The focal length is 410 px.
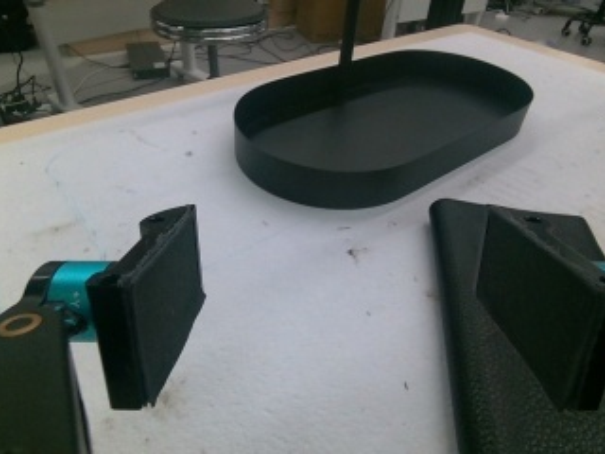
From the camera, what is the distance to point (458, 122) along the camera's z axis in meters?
0.383

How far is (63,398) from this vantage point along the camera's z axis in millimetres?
50

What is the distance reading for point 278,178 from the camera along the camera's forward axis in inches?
10.67

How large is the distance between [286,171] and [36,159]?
19.3cm

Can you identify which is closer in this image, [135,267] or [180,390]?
[135,267]

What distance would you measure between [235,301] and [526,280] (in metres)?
0.153

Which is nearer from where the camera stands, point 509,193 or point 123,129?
point 509,193

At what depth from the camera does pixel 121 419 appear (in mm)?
166

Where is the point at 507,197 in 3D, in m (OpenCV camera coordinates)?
(0.147, -0.021, 0.294)

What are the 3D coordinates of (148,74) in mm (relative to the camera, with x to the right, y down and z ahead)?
(-760, -750, 2014)

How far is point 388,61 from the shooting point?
42.8 centimetres

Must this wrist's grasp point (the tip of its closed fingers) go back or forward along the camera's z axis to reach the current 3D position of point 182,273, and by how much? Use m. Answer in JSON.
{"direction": "back", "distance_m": 0.020}

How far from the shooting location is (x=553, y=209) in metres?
0.286

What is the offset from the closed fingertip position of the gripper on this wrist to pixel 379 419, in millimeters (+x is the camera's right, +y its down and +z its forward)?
(22, 73, 57)

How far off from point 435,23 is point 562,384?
4.862 feet

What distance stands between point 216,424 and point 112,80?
7.037ft

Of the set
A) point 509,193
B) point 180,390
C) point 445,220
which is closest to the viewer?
point 180,390

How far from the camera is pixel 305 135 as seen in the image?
1.139 ft

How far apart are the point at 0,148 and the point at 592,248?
41.8cm

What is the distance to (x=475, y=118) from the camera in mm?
393

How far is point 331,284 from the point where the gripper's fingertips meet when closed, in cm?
11.5

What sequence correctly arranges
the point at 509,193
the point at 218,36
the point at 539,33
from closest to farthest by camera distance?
1. the point at 509,193
2. the point at 218,36
3. the point at 539,33

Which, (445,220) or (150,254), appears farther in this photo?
(445,220)

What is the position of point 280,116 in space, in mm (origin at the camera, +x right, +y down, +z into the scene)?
(-19, -98, 365)

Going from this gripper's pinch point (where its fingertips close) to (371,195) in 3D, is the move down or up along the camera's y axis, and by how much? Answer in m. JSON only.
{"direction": "up", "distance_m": 0.028}

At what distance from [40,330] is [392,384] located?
0.155 meters

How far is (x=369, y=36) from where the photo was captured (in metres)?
2.524
